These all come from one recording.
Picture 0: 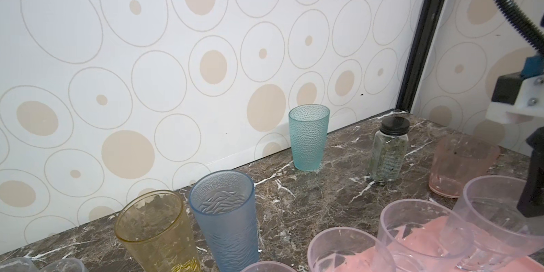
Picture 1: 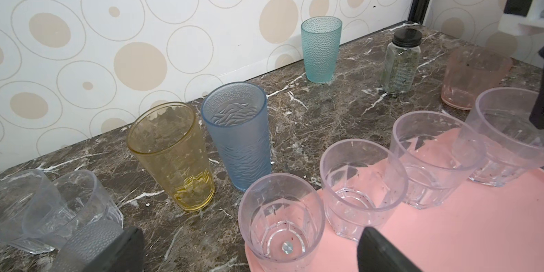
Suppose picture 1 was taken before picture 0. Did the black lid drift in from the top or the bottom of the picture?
the top

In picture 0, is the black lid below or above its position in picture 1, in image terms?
below

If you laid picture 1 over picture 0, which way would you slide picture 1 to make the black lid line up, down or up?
down

